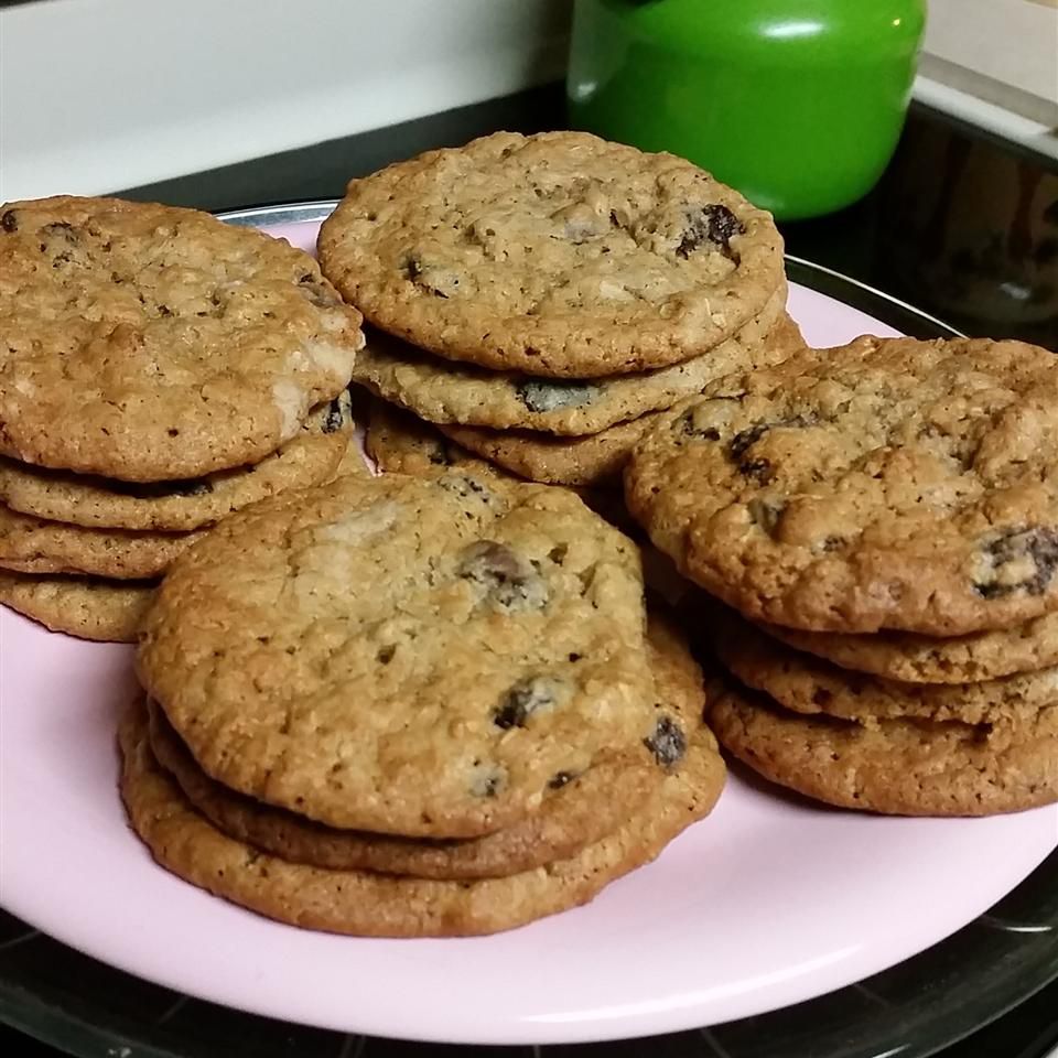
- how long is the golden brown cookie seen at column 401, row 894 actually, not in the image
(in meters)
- around 0.078 m
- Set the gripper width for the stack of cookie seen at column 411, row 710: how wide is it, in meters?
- Something like 0.083 m.
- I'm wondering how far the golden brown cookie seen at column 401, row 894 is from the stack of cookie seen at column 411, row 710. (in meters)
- 0.025 m
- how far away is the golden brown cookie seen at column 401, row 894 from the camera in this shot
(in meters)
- Close to 0.280 m.
